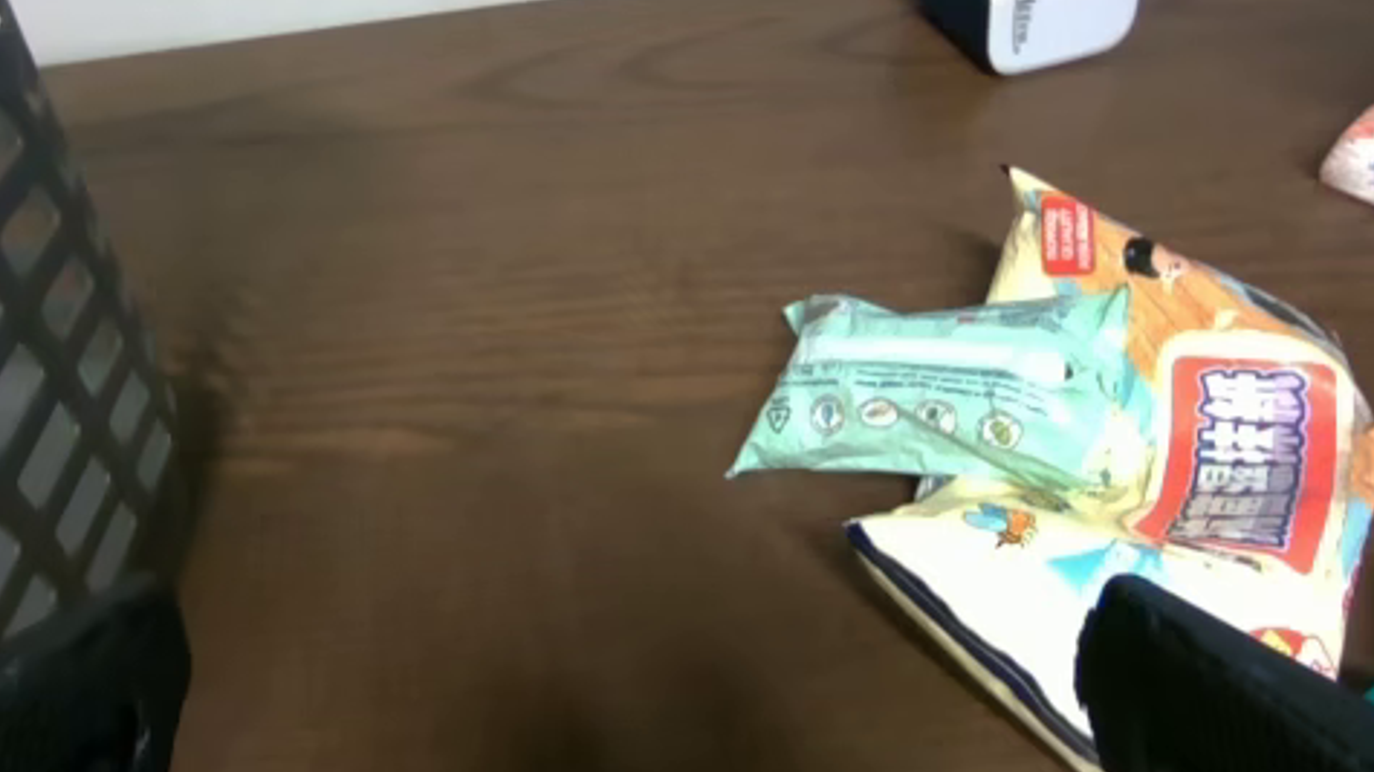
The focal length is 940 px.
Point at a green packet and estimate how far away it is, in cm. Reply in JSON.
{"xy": [961, 391], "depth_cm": 28.4}
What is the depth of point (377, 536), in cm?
32.4
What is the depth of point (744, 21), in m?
0.556
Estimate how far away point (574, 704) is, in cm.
27.6
